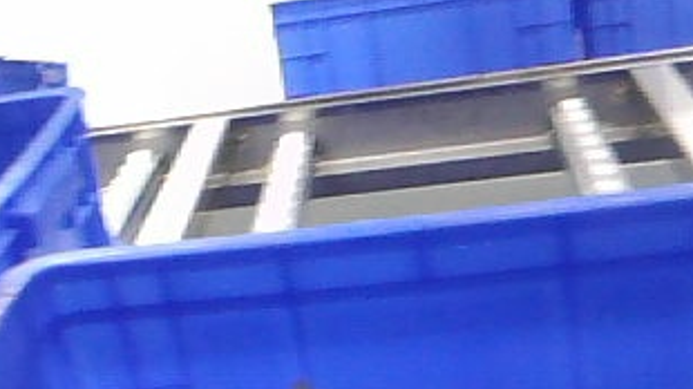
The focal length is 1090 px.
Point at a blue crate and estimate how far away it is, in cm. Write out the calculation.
Location: (490, 21)
Edges: (280, 52), (570, 11)
Apparent span = √((570 − 280)² + (52 − 11)²) = 293 px
Real span ≈ 39.6 cm
Distance from the camera = focal length × real span ÷ apparent span = 1090 × 39.6 ÷ 293 = 147.3 cm
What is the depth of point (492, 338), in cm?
55.2
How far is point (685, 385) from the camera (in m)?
0.550
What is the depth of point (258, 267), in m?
0.551
